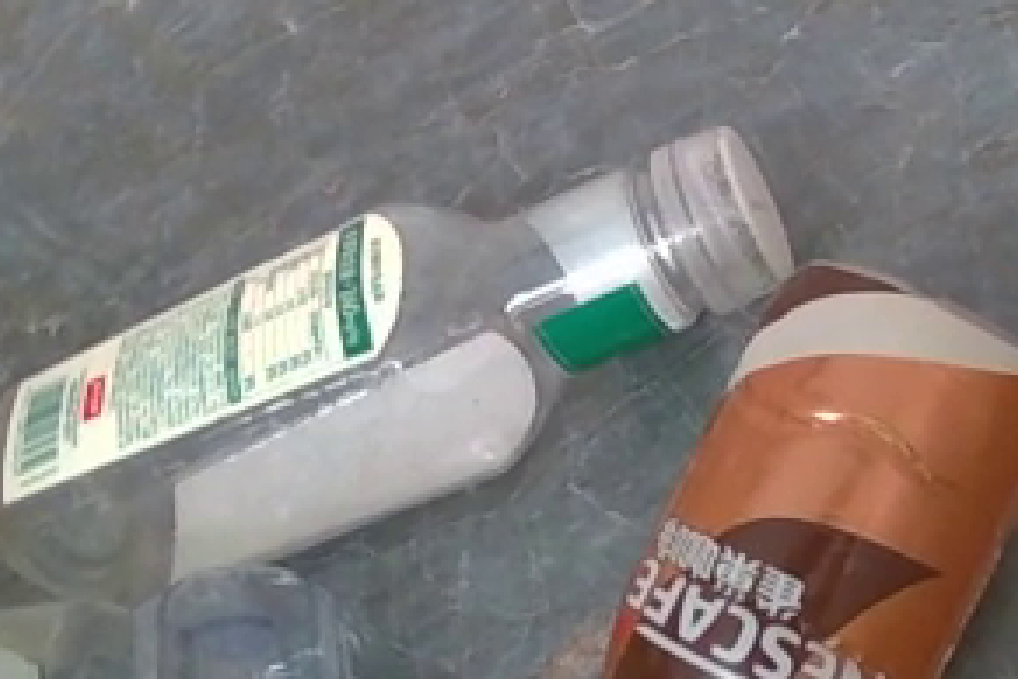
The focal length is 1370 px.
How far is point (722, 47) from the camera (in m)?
0.383
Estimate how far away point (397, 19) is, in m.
0.471
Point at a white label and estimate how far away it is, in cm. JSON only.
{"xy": [302, 316], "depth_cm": 31.4}
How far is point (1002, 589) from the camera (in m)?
0.269
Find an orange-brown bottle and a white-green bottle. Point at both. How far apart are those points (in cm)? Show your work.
Orange-brown bottle: at (816, 568), depth ≈ 22.9 cm
White-green bottle: at (372, 369), depth ≈ 30.3 cm
Offset in the image plane ≈ 9.5 cm
Depth offset = 30.3 - 22.9 = 7.4 cm
Total distance = √(offset in the image plane² + depth offset²) = √(9.5² + 7.4²) = 12.0 cm
